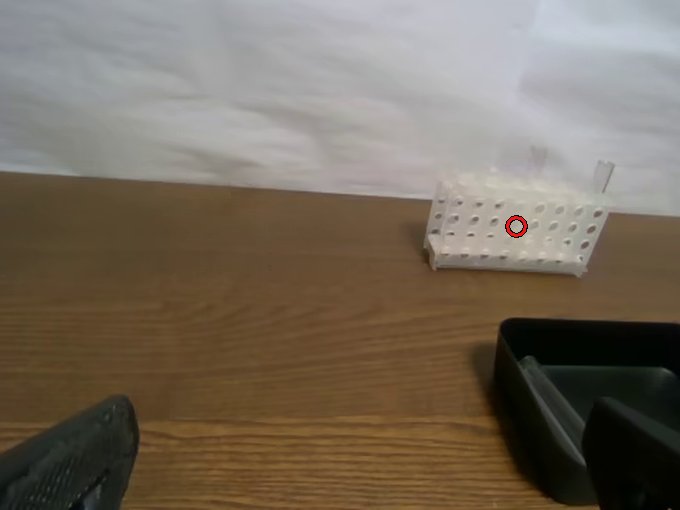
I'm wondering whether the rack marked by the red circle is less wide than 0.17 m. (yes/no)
Yes.
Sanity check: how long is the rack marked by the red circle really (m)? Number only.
0.189
